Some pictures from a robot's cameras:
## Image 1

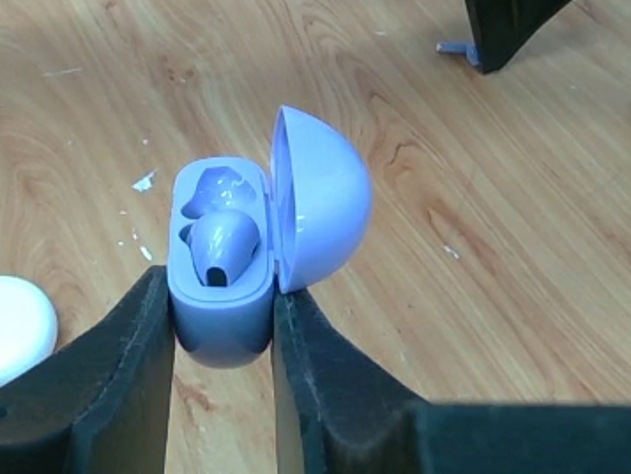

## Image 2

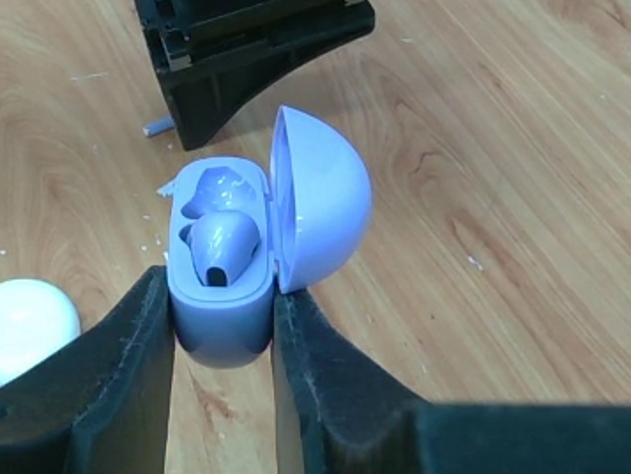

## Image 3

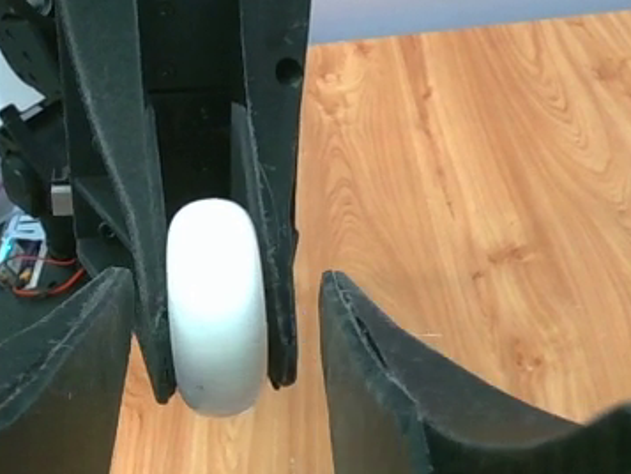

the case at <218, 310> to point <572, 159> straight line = 512 mm
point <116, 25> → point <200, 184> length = 62 mm
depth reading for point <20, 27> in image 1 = 393 mm
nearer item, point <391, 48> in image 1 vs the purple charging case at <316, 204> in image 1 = the purple charging case at <316, 204> in image 1
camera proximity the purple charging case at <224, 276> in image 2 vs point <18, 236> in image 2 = the purple charging case at <224, 276> in image 2
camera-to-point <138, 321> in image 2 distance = 110 mm
